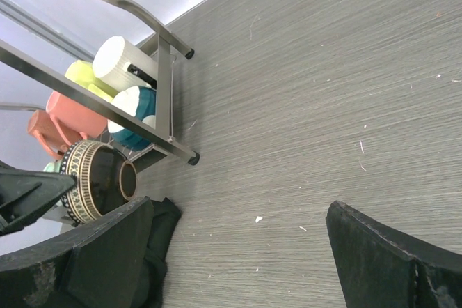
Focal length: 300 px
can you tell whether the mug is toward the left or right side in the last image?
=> left
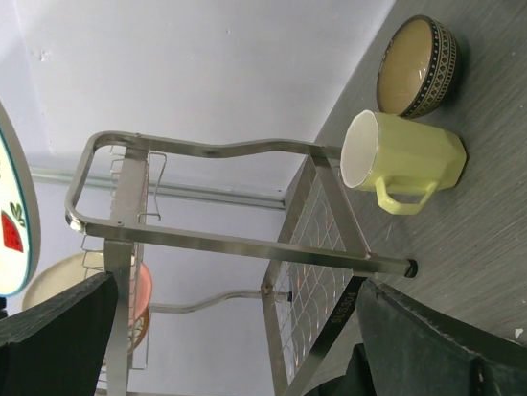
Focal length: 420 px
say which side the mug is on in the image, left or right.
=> right
